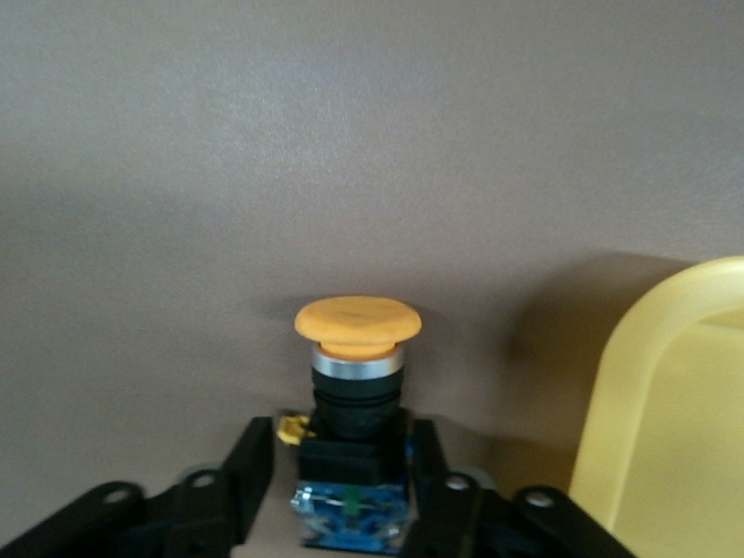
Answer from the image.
**Determine the length of the yellow button located at x=355, y=328.**
around 3.8 centimeters

**Which one is farther, camera-wise: the yellow tray or the yellow button located at x=355, y=328?**
the yellow tray

